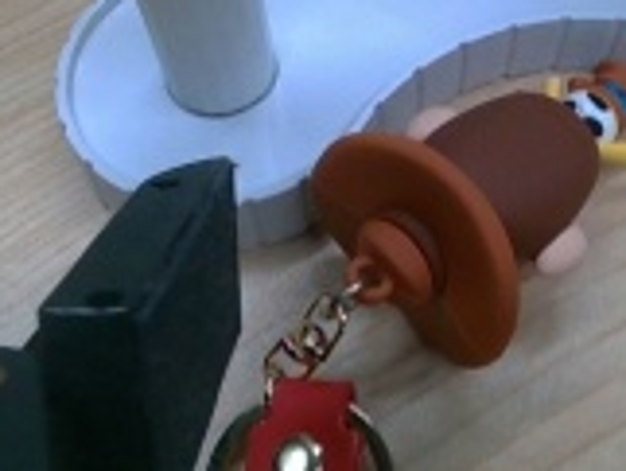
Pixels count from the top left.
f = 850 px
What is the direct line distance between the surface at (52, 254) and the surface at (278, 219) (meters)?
0.04 m.
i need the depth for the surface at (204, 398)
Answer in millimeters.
88 mm.
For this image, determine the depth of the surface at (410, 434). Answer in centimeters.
14 cm.
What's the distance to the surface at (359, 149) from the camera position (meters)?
0.13 m.
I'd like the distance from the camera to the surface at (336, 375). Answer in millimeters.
143 mm.
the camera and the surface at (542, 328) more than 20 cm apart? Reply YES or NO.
NO.
